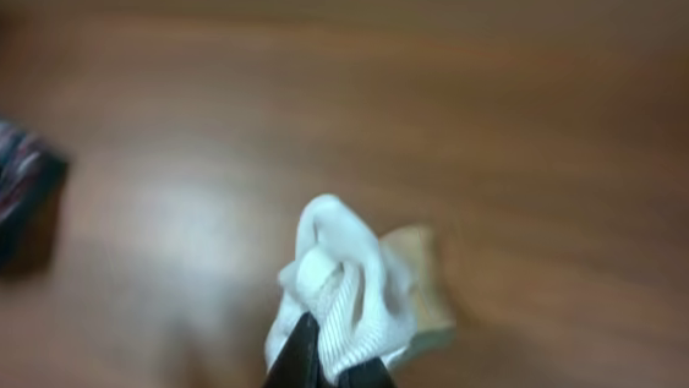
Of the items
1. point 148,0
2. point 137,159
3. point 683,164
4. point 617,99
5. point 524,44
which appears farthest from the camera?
point 148,0

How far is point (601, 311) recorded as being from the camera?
1.255ft

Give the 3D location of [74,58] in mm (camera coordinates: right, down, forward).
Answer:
(-470, -236, 668)

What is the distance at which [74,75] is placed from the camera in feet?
2.134

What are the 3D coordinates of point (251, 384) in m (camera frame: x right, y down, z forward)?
(-0.096, 0.197, 0.409)

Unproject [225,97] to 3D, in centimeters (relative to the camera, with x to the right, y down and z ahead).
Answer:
(-17.3, -14.1, 57.1)

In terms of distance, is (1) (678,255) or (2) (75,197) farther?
(2) (75,197)

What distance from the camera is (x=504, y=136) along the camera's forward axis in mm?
471

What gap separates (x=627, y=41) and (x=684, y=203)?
8.10 inches

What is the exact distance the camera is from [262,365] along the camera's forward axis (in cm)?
41.5

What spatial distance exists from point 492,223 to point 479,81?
0.191 metres

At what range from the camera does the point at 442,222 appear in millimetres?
443

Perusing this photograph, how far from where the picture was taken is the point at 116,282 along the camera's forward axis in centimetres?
48.1

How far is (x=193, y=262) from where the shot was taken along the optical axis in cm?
47.4

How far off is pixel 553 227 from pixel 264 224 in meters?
0.321

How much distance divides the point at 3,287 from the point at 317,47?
53.5 cm

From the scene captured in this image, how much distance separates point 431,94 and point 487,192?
0.150 meters

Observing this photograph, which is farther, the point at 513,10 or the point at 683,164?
the point at 513,10

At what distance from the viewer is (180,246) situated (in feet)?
1.597

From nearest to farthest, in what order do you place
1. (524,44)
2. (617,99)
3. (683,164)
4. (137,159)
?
(683,164) < (617,99) < (524,44) < (137,159)

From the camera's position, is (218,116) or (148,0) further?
(148,0)

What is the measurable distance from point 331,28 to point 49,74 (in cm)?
49.7

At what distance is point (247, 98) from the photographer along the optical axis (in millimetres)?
563
